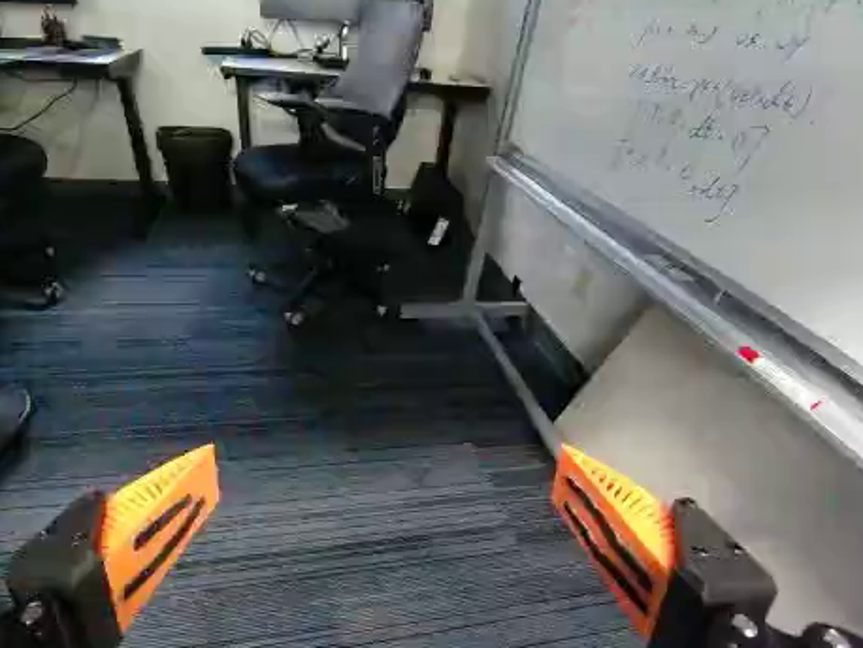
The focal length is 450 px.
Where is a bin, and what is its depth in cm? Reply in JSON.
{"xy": [196, 170], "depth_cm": 246.8}
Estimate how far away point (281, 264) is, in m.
2.203
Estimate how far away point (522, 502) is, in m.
1.241
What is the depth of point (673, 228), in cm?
80.2
